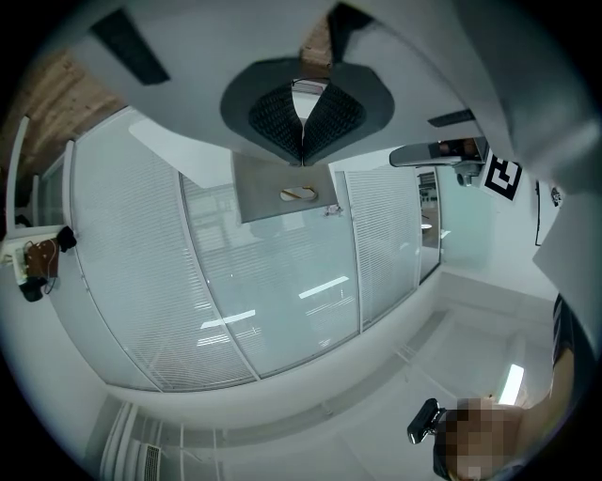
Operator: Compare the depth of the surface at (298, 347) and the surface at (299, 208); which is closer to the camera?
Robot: The surface at (299, 208).
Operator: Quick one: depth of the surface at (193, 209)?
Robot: 67.9 centimeters.
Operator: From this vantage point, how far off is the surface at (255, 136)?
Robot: 6.6 centimeters.
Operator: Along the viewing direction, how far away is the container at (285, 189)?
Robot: 27.4 centimeters.
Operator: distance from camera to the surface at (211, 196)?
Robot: 70.7 centimeters.
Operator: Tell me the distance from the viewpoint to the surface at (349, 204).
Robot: 103.3 centimeters.
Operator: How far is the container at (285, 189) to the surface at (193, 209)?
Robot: 71.0 centimeters.
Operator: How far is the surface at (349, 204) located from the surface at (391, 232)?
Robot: 61.6 centimeters.
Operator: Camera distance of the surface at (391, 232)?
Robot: 126.8 centimeters.
